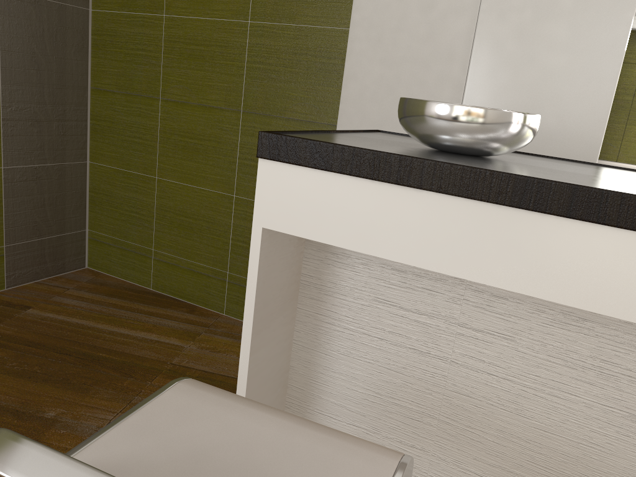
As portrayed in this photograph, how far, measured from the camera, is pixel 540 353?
3.72 ft

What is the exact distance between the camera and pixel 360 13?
7.69 ft

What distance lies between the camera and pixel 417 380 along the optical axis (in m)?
1.27

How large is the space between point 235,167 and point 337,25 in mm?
844

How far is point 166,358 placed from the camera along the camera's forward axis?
8.06 ft

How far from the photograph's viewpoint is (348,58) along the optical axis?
2406 mm

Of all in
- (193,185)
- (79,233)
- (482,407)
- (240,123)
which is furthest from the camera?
(79,233)

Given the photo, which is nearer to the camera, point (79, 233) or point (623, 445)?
point (623, 445)

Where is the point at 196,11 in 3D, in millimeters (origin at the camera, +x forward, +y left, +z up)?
(2714, 598, 1119)

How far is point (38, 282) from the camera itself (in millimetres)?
3097

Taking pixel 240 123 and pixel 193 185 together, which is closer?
pixel 240 123

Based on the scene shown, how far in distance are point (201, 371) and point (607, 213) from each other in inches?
75.1

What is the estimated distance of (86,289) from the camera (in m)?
3.08

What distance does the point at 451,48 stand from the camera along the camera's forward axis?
2201mm

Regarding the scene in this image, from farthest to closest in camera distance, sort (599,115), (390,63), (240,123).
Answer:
1. (240,123)
2. (390,63)
3. (599,115)

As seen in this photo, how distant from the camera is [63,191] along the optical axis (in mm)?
3129

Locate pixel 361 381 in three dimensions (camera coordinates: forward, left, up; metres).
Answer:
(1.34, -0.11, -0.35)

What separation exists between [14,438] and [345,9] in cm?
221

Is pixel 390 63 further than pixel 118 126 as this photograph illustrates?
No

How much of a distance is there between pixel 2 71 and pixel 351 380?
2.38 meters

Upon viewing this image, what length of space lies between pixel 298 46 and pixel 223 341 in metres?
1.43

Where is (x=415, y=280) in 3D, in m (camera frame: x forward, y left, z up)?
(1.23, -0.22, -0.09)

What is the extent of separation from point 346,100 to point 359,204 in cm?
151
